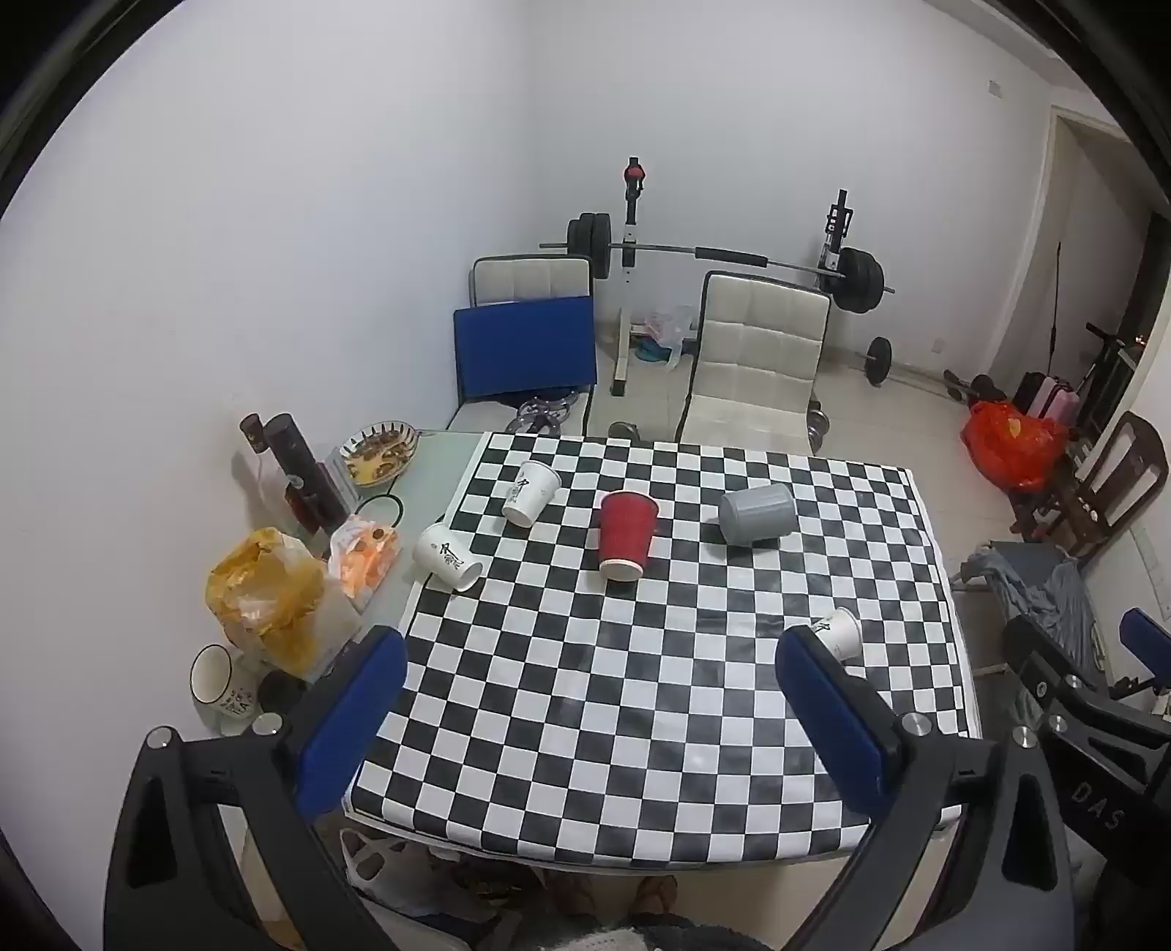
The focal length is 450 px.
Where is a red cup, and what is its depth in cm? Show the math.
Position in the image: (626, 535)
Edges: (619, 581), (632, 492)
Size in pixels = sqrt((632 - 619)^2 + (581 - 492)^2) = 90 px
True size: about 13.1 cm
Distance from the camera = focal length * true size / size in pixels = 450 * 13.1 / 90 = 65.5 cm
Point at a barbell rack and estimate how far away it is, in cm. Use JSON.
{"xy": [732, 257], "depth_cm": 179.9}
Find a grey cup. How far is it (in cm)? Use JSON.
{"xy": [756, 516], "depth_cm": 63.8}
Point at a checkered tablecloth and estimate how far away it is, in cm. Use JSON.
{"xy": [659, 732], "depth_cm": 50.3}
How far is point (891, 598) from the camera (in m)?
0.603
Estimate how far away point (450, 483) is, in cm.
79.3
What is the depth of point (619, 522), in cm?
63.8
